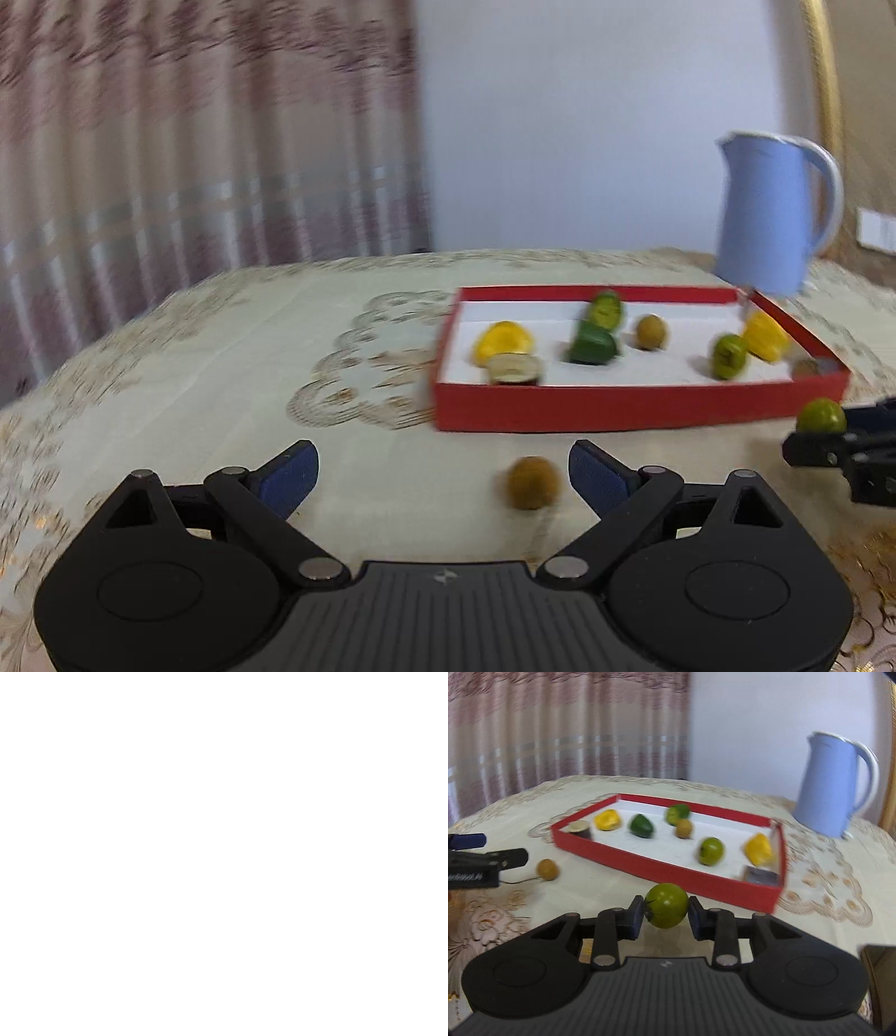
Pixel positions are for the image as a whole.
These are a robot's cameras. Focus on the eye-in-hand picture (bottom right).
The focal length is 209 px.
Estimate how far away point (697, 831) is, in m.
0.340
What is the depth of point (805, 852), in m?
0.293
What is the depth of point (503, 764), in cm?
65.8
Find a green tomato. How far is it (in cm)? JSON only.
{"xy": [667, 909], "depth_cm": 11.9}
